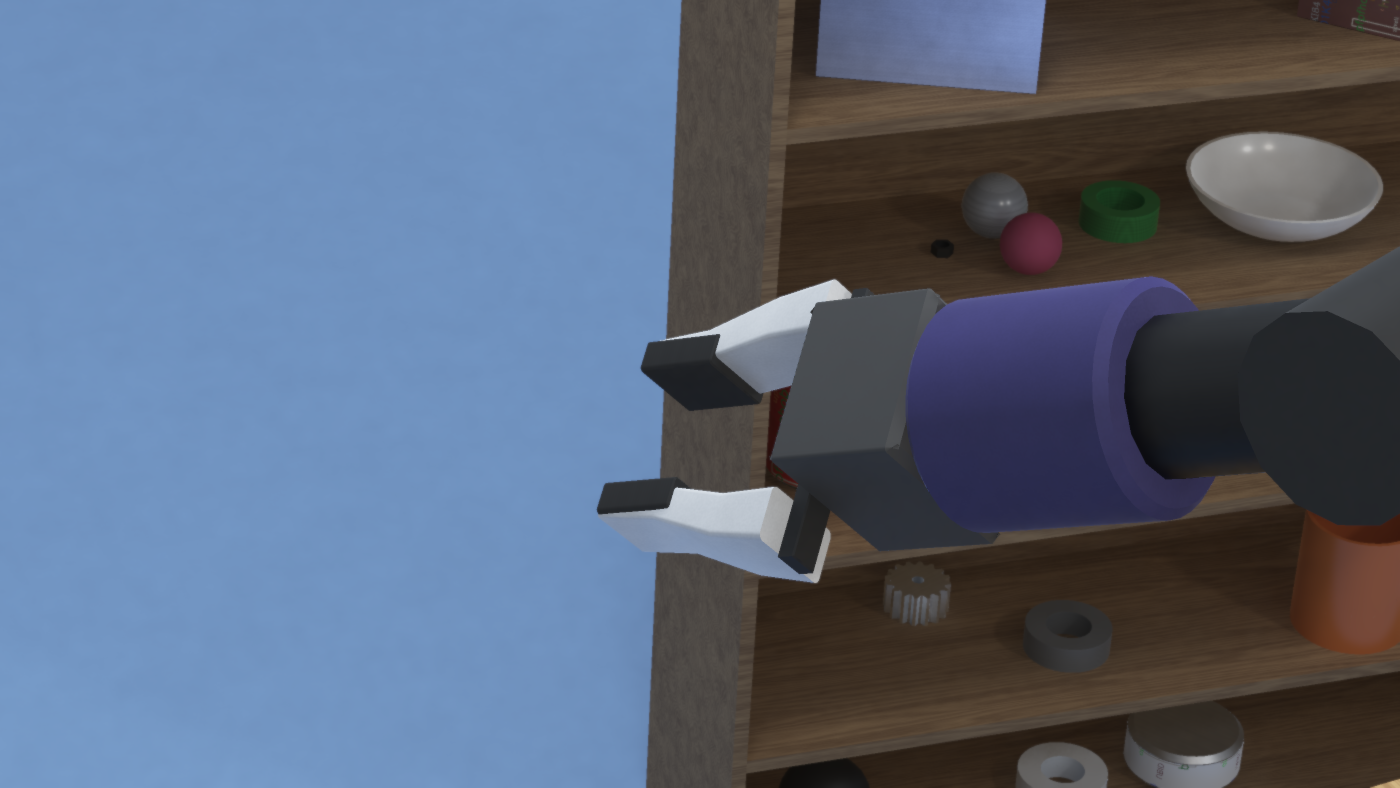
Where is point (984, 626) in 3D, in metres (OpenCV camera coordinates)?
(0.199, 0.162, 2.451)

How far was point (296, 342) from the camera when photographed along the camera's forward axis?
3063mm

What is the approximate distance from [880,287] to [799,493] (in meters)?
1.229

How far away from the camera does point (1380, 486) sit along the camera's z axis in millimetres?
875

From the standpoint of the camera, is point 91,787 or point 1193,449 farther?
point 91,787

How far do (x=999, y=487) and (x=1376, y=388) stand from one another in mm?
122

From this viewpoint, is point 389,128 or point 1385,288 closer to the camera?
point 1385,288

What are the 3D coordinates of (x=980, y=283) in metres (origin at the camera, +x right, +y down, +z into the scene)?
(0.179, -0.070, 2.235)

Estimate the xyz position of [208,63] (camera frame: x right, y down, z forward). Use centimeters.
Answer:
(-49.3, -33.2, 352.3)

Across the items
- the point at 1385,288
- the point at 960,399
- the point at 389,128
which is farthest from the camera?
the point at 389,128

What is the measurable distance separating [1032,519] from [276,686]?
173.5 centimetres

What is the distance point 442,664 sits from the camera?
2664 mm

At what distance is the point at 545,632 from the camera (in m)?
2.706

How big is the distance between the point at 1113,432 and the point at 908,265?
133.4 centimetres

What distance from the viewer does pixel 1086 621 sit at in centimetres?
243.3

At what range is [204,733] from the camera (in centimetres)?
257.8

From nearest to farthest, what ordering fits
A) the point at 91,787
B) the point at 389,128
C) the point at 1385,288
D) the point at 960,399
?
the point at 1385,288
the point at 960,399
the point at 91,787
the point at 389,128

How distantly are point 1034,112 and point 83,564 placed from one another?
98.9 cm

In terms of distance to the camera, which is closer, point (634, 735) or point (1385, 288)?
point (1385, 288)

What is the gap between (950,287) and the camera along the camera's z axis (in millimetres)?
2229

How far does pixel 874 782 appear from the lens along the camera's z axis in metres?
2.546

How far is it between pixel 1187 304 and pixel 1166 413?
0.154 feet

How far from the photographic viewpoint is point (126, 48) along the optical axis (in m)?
3.544
